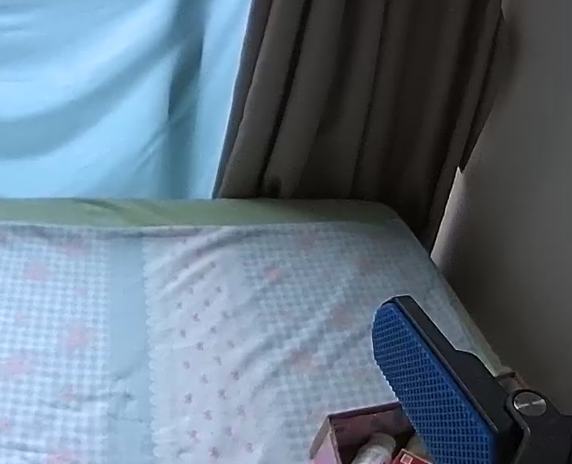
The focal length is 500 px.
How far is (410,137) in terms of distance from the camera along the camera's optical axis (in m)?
1.121

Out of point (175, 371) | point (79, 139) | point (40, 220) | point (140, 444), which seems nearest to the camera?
point (140, 444)

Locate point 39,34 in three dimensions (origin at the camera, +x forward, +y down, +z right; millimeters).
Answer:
(933, -439, -536)

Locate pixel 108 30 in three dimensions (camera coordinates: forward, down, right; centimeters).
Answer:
(98.3, -45.2, -38.4)

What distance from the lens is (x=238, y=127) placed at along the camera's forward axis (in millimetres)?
1051

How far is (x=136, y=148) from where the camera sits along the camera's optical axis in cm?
118.0

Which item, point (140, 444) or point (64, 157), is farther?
point (64, 157)

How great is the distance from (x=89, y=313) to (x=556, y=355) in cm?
90.1

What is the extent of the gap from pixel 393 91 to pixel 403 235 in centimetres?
32.9

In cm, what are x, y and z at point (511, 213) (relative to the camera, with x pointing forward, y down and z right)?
(100.0, -2.4, 49.9)

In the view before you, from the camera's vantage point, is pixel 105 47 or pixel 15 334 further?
pixel 105 47

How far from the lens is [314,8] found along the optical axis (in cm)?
89.2

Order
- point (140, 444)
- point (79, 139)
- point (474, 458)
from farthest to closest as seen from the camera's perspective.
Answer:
1. point (79, 139)
2. point (140, 444)
3. point (474, 458)

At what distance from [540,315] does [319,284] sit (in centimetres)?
48.0

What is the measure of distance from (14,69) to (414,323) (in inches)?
44.40

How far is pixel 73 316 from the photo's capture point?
0.777 m

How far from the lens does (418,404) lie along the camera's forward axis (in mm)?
107

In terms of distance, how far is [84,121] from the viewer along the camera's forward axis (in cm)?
108.9

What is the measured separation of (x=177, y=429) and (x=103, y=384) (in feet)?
0.447

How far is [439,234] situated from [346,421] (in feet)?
2.467

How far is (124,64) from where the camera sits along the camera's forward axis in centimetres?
104.1

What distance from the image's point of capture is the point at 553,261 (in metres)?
0.885

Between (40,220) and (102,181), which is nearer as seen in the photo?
(40,220)
